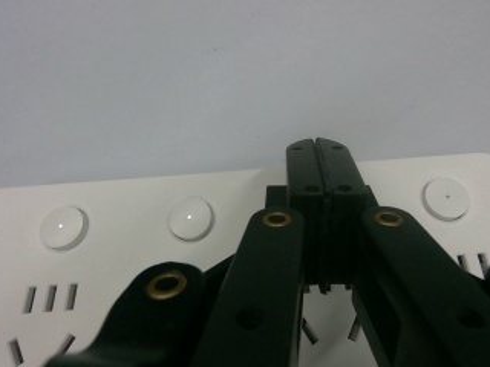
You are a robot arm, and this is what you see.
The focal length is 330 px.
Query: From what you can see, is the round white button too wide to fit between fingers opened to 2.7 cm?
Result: no
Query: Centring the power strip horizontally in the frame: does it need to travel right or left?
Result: right
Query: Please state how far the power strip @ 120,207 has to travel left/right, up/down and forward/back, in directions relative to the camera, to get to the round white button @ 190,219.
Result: right by 2.5 cm; down by 0.4 cm; back by 0.4 cm
